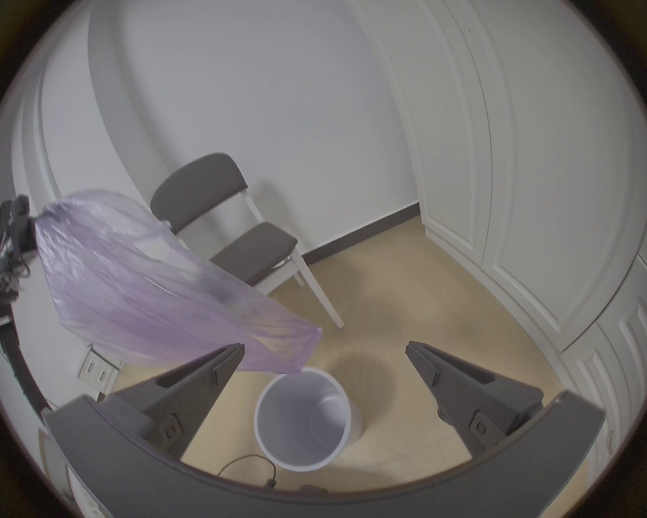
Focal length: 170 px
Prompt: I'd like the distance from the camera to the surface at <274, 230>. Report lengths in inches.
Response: around 21.7 in

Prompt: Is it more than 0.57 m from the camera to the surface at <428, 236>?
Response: yes

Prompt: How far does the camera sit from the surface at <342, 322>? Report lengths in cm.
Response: around 66.3 cm

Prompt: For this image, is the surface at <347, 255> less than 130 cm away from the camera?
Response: yes

